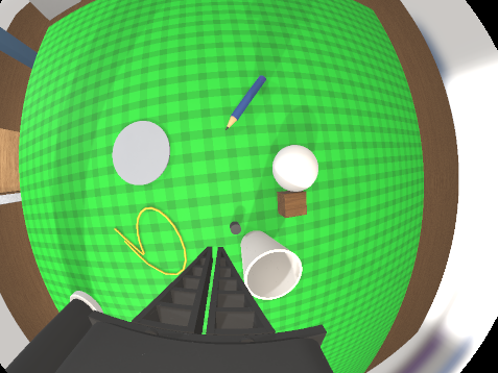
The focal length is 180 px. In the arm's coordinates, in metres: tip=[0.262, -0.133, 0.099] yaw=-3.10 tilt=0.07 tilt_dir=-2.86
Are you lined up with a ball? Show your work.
Ball: at (294, 168)
Spot straight below the gripper: (215, 218)
Offset right in the picture: about 0.097 m
Offset up in the picture: about 0.076 m
Picture right, in the arm's axes = (cos(yaw), sin(yaw)) = (cos(-3.10), sin(-3.10)) = (-0.999, -0.042)
Picture up, in the arm's axes = (-sin(yaw), cos(yaw)) = (0.042, -0.999)
Move = offset right * picture right + offset up * picture up = 0.097 * (-0.999, -0.042) + 0.076 * (0.042, -0.999) = (-0.094, -0.080) m
New position = tip + move = (0.262, -0.133) + (-0.094, -0.080) = (0.168, -0.213) m
Length of the move = sqrt((-0.094)^2 + (-0.080)^2) = 0.123 m
Lined up (within 0.02 m)? 0.123 >= 0.02, so no
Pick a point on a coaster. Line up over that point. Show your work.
Coaster: at (141, 152)
Spot straight below the gripper: (215, 218)
Offset right in the picture: about -0.117 m
Offset up in the picture: about 0.100 m
Picture right, in the arm's axes = (cos(yaw), sin(yaw)) = (cos(-3.10), sin(-3.10)) = (-0.999, -0.042)
Picture up, in the arm's axes = (-sin(yaw), cos(yaw)) = (0.042, -0.999)
Move = offset right * picture right + offset up * picture up = -0.117 * (-0.999, -0.042) + 0.100 * (0.042, -0.999) = (0.121, -0.095) m
New position = tip + move = (0.262, -0.133) + (0.121, -0.095) = (0.383, -0.228) m
Length of the move = sqrt(0.121^2 + (-0.095)^2) = 0.154 m
Lined up to begin with (within 0.02 m)? 0.154 >= 0.02, so no
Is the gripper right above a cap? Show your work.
Cap: at (235, 227)
Spot straight below the gripper: (215, 218)
Offset right in the picture: about 0.030 m
Offset up in the picture: about -0.010 m
Picture right, in the arm's axes = (cos(yaw), sin(yaw)) = (cos(-3.10), sin(-3.10)) = (-0.999, -0.042)
Picture up, in the arm's axes = (-sin(yaw), cos(yaw)) = (0.042, -0.999)
Move = offset right * picture right + offset up * picture up = 0.030 * (-0.999, -0.042) + (-0.010) * (0.042, -0.999) = (-0.030, 0.009) m
New position = tip + move = (0.262, -0.133) + (-0.030, 0.009) = (0.232, -0.124) m
Length of the move = sqrt((-0.030)^2 + 0.009^2) = 0.031 m
Lined up (within 0.02 m)? 0.031 >= 0.02, so no
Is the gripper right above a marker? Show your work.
Marker: at (245, 100)
Spot straight below the gripper: (215, 218)
Offset right in the picture: about 0.043 m
Offset up in the picture: about 0.180 m
Picture right, in the arm's axes = (cos(yaw), sin(yaw)) = (cos(-3.10), sin(-3.10)) = (-0.999, -0.042)
Picture up, in the arm's axes = (-sin(yaw), cos(yaw)) = (0.042, -0.999)
Move = offset right * picture right + offset up * picture up = 0.043 * (-0.999, -0.042) + 0.180 * (0.042, -0.999) = (-0.035, -0.182) m
New position = tip + move = (0.262, -0.133) + (-0.035, -0.182) = (0.227, -0.315) m
Length of the move = sqrt((-0.035)^2 + (-0.182)^2) = 0.185 m
Lined up (within 0.02 m)? 0.185 >= 0.02, so no
